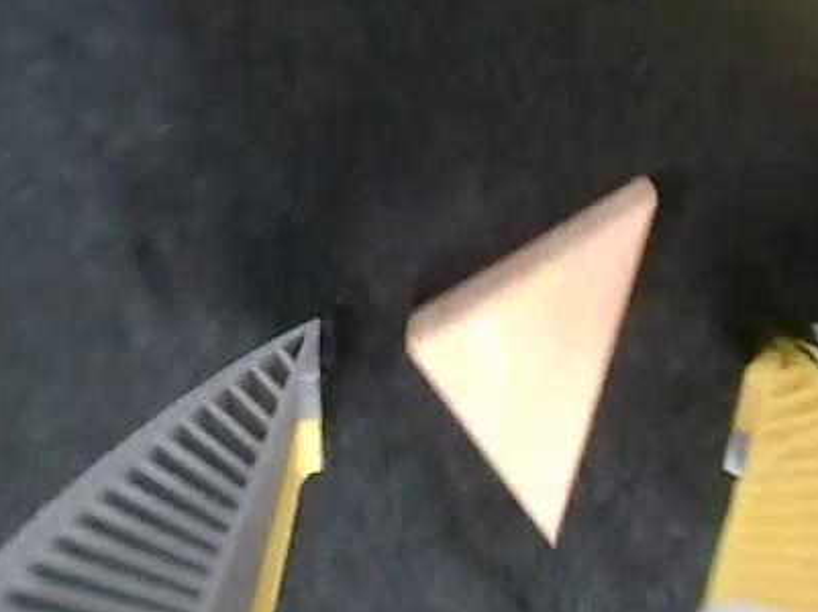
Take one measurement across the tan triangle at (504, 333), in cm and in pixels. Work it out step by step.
True size ≈ 2.4 cm
Edge pixels: (421, 308), (608, 364)
Size in the image = √((608 - 421)² + (364 - 308)²) = 195 px
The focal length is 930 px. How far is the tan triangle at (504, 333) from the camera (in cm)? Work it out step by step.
Distance = focal length · true size / size in the image = 930 · 2.4 / 195 = 11.4 cm
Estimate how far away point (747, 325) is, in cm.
11.8
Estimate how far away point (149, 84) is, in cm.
10.9
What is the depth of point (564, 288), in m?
0.109
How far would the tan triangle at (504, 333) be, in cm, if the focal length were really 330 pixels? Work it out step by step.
Distance = focal length · true size / size in the image = 330 · 2.4 / 195 = 4.1 cm
